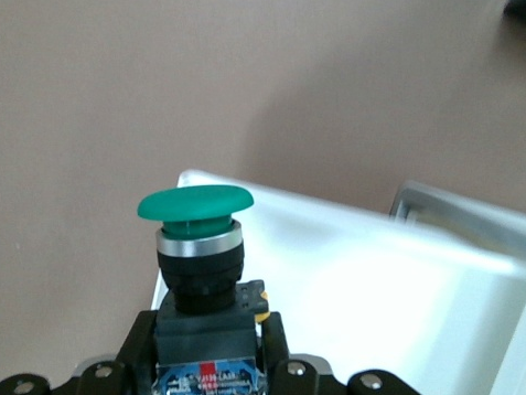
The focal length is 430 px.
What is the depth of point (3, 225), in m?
0.330
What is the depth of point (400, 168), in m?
0.318
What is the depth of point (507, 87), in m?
0.304
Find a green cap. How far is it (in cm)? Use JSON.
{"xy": [194, 213], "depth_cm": 13.8}
